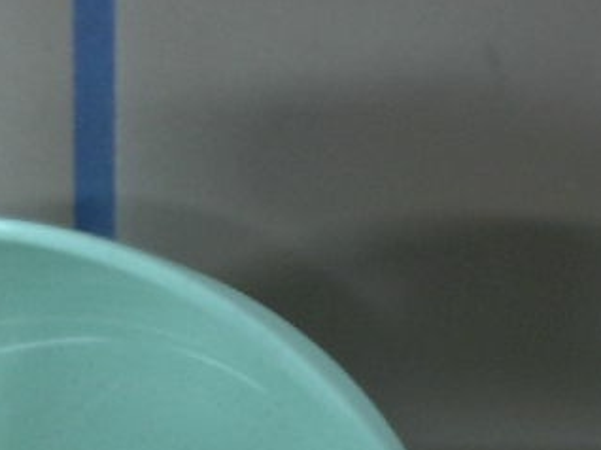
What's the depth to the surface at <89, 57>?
21.0 cm
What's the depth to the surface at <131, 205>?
21.1 cm
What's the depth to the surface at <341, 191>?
20.2 cm
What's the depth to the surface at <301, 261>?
20.5 cm
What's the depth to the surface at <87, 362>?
17.8 cm
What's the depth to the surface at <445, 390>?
20.1 cm
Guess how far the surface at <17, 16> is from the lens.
21.2 cm
